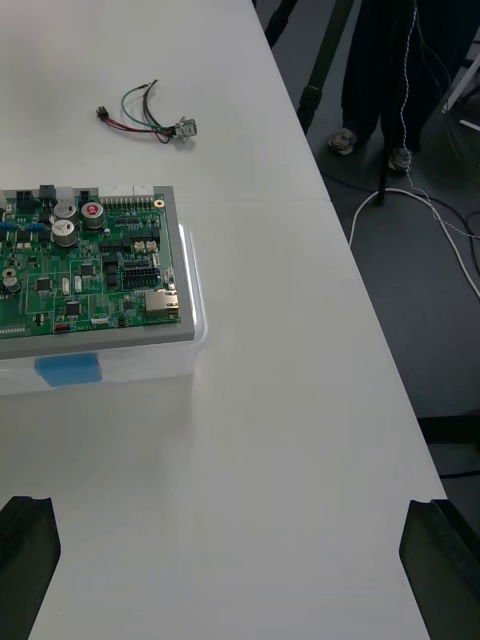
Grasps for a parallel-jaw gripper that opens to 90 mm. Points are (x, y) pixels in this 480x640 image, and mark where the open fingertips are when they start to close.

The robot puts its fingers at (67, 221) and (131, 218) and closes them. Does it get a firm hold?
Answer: No

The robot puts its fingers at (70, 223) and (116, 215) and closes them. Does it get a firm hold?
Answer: No

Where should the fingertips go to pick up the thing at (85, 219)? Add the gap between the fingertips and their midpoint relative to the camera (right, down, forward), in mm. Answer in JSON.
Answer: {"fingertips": [[94, 244], [104, 197]], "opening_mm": 54, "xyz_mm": [-119, -89, 346]}

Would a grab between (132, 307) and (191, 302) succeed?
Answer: Yes

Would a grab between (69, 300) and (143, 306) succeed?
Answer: No

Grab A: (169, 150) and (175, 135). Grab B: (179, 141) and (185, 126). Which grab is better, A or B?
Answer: B

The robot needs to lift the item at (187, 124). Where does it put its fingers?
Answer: [[167, 141], [199, 125]]

